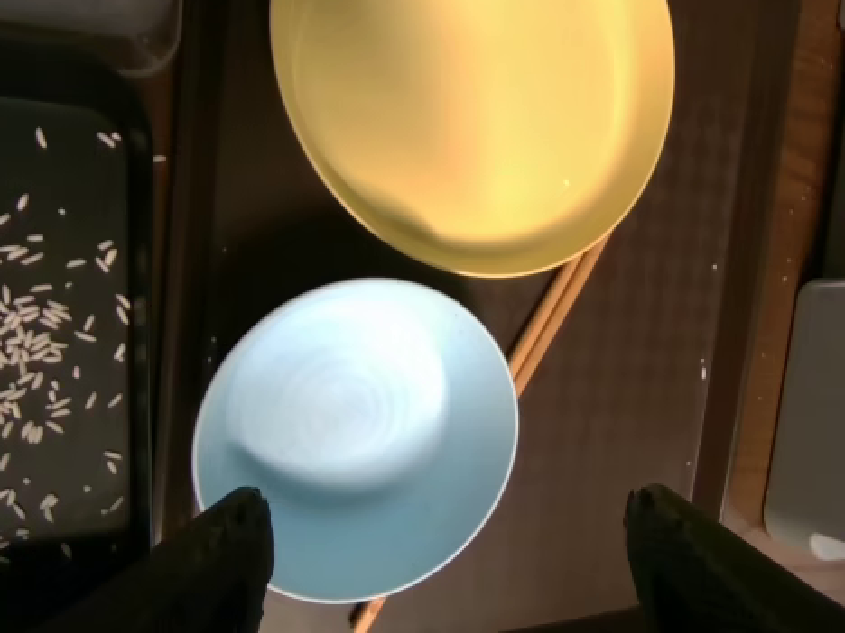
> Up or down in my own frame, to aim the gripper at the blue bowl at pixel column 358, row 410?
down
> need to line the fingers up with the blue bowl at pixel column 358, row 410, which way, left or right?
left
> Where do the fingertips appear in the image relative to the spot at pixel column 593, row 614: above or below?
above
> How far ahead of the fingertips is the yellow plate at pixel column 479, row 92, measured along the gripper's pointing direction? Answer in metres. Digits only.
0.204
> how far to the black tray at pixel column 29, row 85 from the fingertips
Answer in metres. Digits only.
0.200
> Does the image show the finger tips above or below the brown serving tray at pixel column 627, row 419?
below
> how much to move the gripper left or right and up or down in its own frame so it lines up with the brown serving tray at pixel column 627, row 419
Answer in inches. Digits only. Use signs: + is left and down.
-3.9, 4.7
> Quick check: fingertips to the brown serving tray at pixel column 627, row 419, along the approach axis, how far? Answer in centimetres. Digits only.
18.8
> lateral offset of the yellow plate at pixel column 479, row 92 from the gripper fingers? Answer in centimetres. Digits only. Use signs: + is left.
-1.5
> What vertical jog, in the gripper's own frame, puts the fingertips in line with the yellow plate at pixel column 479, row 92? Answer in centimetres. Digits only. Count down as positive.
-4.4
